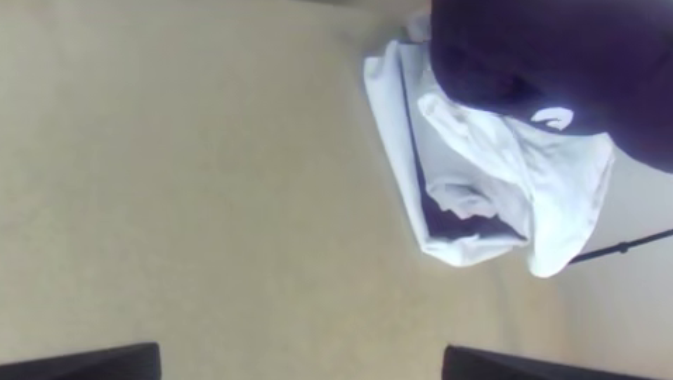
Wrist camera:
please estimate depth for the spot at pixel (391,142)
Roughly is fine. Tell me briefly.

Relative to the camera, the spot at pixel (391,142) sits at a depth of 18 inches.

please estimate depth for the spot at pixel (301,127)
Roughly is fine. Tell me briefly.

Relative to the camera, the spot at pixel (301,127) sits at a depth of 15 inches.

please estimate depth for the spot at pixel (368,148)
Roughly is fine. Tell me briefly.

Relative to the camera, the spot at pixel (368,148) sits at a depth of 17 inches.

